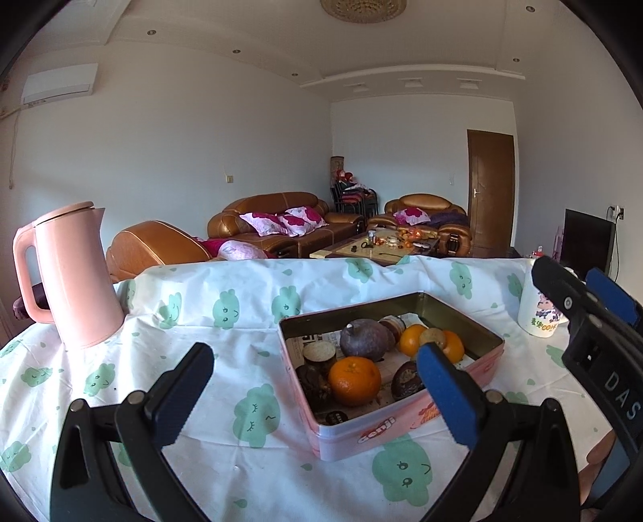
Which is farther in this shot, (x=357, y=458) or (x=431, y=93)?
(x=431, y=93)

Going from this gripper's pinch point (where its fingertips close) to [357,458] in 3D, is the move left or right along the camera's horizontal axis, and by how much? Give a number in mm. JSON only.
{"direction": "right", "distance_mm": 32}

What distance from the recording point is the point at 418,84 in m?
2.898

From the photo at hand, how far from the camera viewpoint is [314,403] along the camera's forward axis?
0.198 m

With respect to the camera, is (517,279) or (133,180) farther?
(133,180)

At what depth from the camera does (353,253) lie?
5.919 feet

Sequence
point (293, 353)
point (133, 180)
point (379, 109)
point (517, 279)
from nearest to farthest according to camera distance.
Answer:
point (293, 353)
point (517, 279)
point (133, 180)
point (379, 109)

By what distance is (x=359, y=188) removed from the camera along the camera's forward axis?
4.034 m

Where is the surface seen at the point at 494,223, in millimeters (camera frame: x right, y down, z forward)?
(3149, -900, 3400)

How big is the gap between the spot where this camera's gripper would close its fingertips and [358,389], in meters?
0.087

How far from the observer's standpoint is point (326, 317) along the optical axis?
280mm

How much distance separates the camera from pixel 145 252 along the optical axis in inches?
41.34

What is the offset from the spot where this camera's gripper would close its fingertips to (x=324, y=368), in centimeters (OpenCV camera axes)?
(0.9, 5.4, 9.0)

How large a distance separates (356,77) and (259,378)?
4301 millimetres

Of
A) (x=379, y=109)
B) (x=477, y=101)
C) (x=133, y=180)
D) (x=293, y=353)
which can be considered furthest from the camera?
(x=379, y=109)

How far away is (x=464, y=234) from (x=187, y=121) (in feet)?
12.144

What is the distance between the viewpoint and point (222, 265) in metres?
0.386

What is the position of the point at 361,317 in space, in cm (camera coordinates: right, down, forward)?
(5.7, 5.2, 29.7)

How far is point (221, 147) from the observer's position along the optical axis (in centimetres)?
249.5

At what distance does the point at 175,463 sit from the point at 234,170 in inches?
122.57

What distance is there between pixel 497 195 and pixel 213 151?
4.414 meters

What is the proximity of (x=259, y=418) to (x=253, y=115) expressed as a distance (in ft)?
11.590

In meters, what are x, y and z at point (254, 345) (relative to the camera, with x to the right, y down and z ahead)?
(-0.071, 0.085, 0.282)

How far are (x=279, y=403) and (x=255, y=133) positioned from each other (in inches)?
135.88

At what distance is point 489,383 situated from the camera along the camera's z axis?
190 millimetres

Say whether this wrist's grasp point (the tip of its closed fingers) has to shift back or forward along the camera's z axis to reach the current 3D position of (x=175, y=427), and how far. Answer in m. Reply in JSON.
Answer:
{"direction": "back", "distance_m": 0.069}

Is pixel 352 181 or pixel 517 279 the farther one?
pixel 352 181
